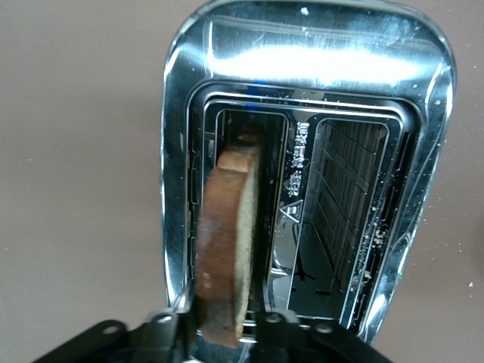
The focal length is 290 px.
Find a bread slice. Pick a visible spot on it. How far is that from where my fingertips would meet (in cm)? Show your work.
Where the fingertips would meet: at (225, 295), depth ≈ 16.4 cm
Bread slice: at (228, 218), depth ≈ 12.6 cm
Forward = object depth - fingertip depth = 12.6 - 16.4 = -3.8 cm
Right of the fingertips ≈ 0.3 cm
Down from the fingertips ≈ -4.8 cm
Total distance = sqrt(forward^2 + right^2 + down^2) = sqrt((-3.8)^2 + 0.3^2 + (-4.8)^2) = 6.1 cm
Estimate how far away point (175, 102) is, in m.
0.146
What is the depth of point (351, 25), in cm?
12.9
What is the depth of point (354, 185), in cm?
18.3
